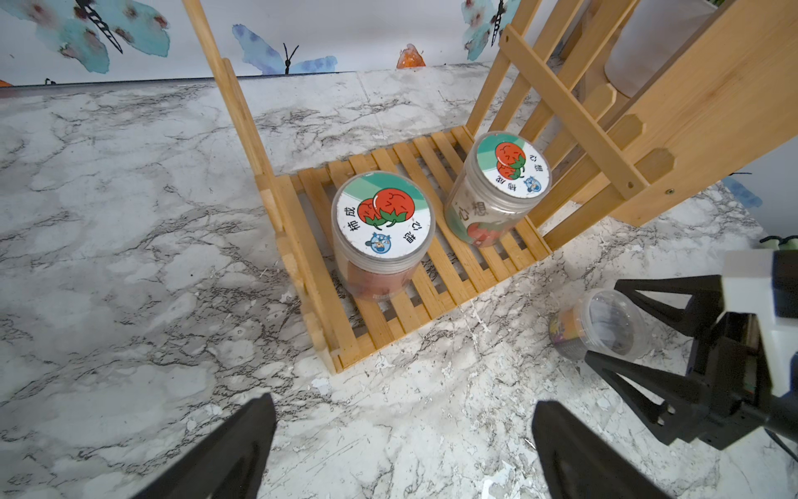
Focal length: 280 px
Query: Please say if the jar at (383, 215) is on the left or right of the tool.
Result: Left.
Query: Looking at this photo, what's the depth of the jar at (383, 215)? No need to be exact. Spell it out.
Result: Twenty-two centimetres.
